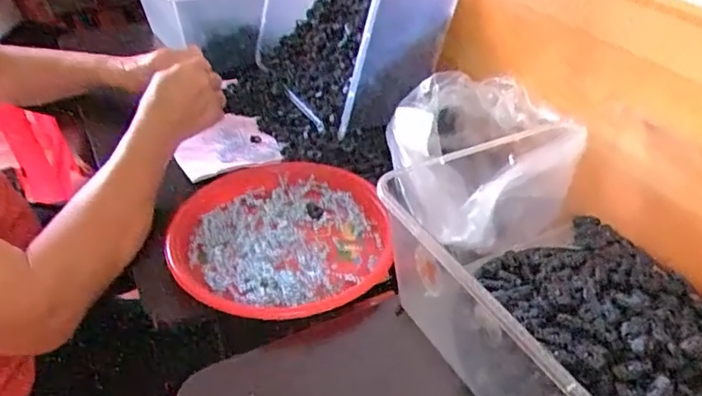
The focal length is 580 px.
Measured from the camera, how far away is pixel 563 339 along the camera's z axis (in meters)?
0.46

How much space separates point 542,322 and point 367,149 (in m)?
0.32

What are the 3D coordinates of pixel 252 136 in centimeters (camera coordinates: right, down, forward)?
(-13.5, -8.4, 78.9)

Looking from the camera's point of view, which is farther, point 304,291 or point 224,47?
point 224,47

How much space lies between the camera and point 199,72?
66.5 cm

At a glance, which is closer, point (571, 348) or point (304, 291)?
point (571, 348)

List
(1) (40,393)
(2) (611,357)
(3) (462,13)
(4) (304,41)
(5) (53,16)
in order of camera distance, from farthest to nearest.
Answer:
(5) (53,16), (4) (304,41), (3) (462,13), (1) (40,393), (2) (611,357)

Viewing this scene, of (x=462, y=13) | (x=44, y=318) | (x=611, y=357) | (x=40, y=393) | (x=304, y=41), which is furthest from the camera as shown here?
(x=304, y=41)

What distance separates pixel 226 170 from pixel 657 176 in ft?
1.60

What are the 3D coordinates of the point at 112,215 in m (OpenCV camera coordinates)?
(-0.248, 0.018, 0.600)

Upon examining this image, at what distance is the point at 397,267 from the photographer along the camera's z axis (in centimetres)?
55.9

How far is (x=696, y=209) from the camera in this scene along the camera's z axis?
0.55 meters

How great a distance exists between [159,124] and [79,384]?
0.976 ft

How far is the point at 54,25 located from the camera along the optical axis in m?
1.62

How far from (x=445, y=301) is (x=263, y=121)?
16.69 inches

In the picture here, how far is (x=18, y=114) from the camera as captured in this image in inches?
62.90

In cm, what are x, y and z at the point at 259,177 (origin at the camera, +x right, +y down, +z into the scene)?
(-11.2, -2.5, 70.3)

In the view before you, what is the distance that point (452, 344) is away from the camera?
0.49 m

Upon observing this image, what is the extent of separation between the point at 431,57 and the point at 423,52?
1.4cm

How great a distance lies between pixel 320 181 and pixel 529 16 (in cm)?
34.3

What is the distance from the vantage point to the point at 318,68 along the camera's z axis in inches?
33.91

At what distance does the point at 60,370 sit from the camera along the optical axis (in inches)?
23.79
